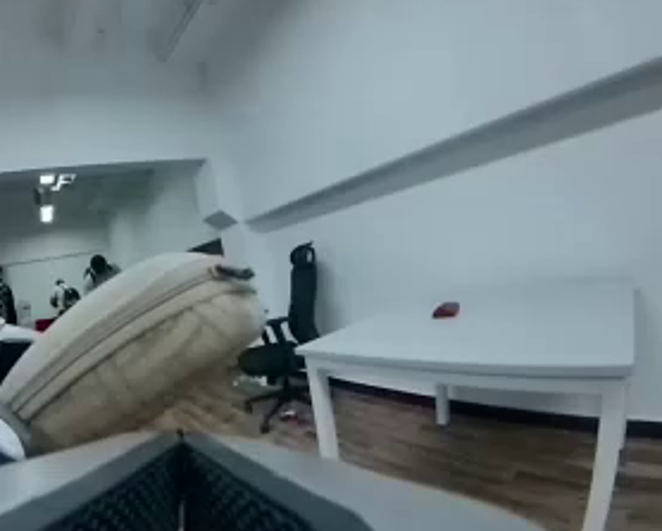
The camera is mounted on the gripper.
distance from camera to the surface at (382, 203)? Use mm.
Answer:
2235 mm.
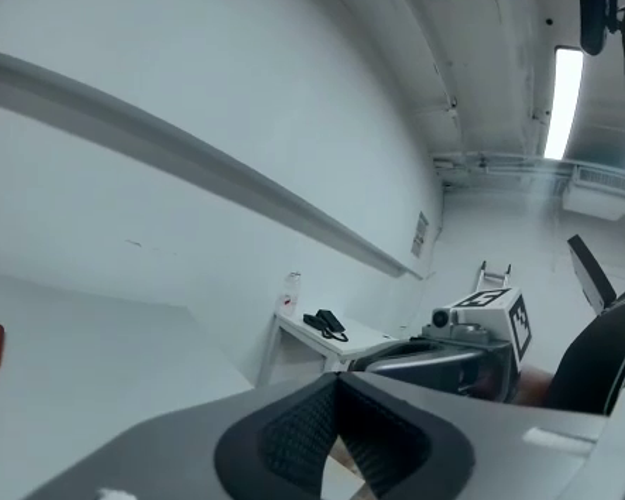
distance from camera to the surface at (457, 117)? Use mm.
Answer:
1718 mm.
